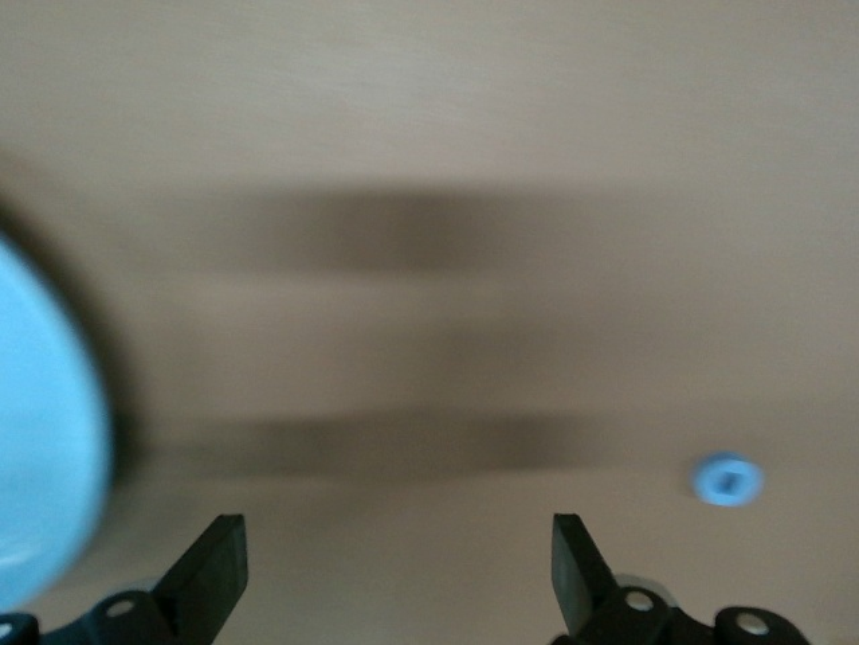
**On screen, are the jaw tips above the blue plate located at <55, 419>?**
no

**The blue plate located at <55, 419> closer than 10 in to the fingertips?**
yes

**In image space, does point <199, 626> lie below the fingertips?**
yes

